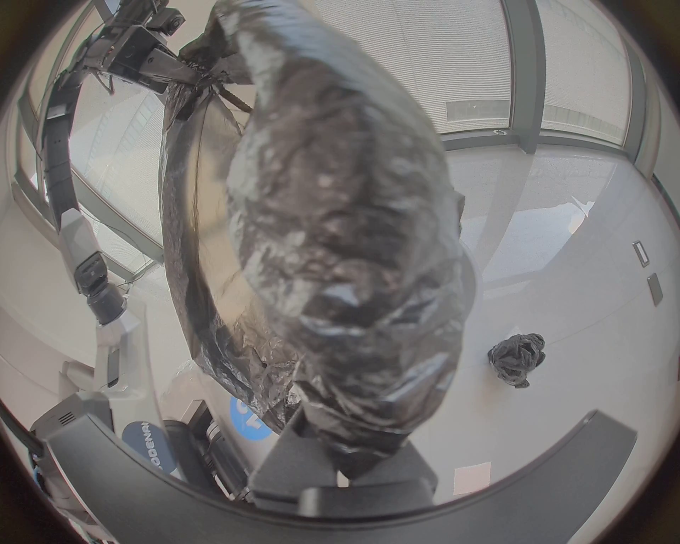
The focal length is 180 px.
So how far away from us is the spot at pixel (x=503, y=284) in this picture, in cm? approximately 39.1 centimetres
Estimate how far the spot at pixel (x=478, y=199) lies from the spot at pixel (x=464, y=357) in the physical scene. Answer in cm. approximately 54.2 centimetres
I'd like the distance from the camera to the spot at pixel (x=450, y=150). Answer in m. approximately 0.715 metres
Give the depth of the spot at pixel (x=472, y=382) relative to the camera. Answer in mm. approximately 321 millimetres
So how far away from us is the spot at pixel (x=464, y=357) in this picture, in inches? approximately 14.0 inches
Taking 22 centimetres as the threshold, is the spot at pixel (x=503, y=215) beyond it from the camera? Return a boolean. true
